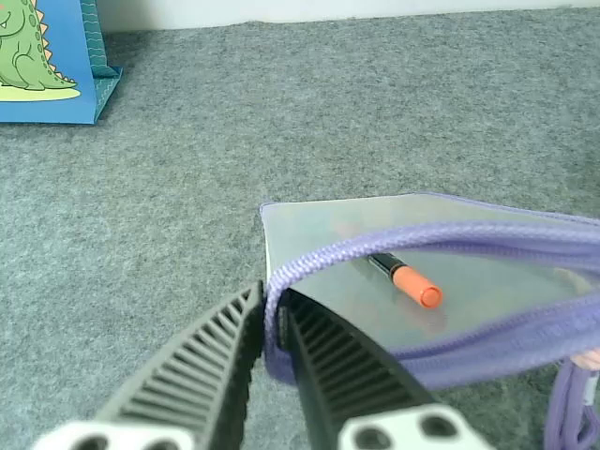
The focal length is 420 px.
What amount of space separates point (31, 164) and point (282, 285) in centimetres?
35.8

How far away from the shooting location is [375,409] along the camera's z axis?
0.083m

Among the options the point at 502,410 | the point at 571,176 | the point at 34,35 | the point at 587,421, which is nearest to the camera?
the point at 587,421

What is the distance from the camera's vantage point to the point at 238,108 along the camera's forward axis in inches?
15.60

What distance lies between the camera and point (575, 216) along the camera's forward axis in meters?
0.305

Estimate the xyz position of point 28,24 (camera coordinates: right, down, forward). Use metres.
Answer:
(-0.233, -0.173, 0.365)

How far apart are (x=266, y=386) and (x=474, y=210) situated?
19.1 cm

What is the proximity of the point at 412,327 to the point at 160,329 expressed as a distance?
166 millimetres

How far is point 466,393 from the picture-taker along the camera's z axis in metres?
0.250

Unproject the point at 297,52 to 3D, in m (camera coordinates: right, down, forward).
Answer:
(0.000, -0.175, 0.431)

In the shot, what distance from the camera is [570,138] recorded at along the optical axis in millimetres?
343

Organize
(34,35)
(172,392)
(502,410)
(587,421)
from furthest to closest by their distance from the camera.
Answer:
(34,35)
(502,410)
(587,421)
(172,392)

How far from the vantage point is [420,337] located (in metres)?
0.259

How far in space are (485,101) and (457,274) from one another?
17.8 cm

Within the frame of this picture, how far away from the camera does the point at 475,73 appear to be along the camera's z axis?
1.289 feet

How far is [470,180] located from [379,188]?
7.0cm

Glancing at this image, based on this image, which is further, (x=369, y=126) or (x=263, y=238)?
(x=369, y=126)

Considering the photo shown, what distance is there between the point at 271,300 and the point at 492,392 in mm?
191

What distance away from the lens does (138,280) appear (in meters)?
0.309

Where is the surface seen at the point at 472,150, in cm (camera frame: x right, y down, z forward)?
(14.2, -6.1, 34.6)

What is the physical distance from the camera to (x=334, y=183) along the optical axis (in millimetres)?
340

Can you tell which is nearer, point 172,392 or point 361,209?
point 172,392

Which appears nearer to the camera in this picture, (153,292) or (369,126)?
(153,292)
